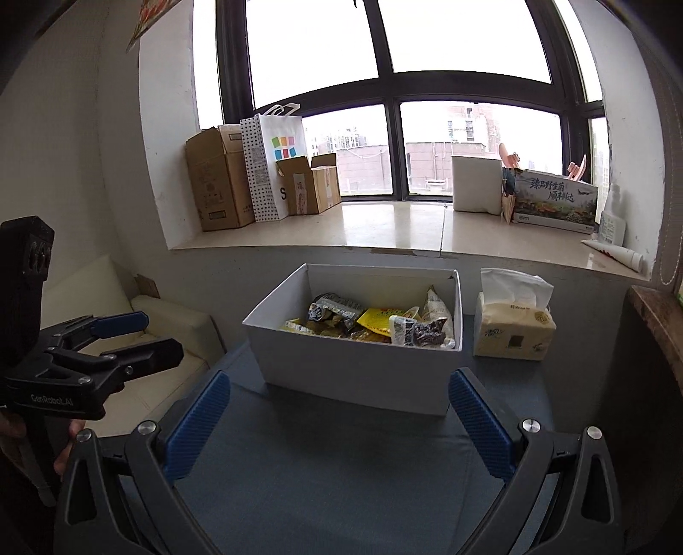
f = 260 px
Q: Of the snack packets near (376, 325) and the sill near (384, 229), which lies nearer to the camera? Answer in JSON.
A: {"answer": "snack packets"}
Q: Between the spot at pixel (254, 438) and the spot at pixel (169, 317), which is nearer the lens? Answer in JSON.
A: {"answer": "spot at pixel (254, 438)"}
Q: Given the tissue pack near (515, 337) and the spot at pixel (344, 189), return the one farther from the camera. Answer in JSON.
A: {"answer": "spot at pixel (344, 189)"}
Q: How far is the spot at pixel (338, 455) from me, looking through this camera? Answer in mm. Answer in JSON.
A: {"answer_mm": 281}
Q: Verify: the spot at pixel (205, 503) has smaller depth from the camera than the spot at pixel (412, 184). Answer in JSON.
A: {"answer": true}
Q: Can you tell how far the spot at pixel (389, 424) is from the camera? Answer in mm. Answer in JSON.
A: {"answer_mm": 312}
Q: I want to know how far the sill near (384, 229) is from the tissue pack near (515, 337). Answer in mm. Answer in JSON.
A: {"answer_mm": 404}
